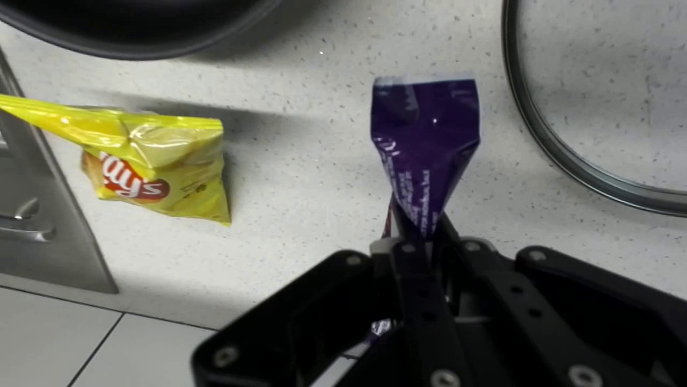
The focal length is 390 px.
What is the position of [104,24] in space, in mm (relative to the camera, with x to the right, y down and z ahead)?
(-141, -99, 231)

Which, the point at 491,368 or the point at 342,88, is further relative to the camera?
the point at 342,88

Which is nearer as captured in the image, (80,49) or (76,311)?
(80,49)

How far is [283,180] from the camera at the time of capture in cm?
32.2

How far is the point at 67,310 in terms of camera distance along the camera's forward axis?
51.8 cm

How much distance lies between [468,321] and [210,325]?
452mm

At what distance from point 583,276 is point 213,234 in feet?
1.09

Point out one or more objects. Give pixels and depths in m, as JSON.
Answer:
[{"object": "chip bag", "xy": [155, 156], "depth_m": 0.227}, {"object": "packet", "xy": [426, 124], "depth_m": 0.143}]

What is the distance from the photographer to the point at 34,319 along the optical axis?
510mm

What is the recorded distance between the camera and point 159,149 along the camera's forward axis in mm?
225

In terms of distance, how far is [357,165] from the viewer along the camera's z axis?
0.30 meters

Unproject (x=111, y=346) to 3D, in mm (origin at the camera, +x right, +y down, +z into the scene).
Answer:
(-289, 188, 486)

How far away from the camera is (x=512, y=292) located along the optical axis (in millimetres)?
98

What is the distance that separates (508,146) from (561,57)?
2.43 inches

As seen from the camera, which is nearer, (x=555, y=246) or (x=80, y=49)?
(x=80, y=49)

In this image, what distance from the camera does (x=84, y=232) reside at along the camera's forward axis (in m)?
0.41

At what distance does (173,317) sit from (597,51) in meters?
0.51

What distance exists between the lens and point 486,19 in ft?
0.73
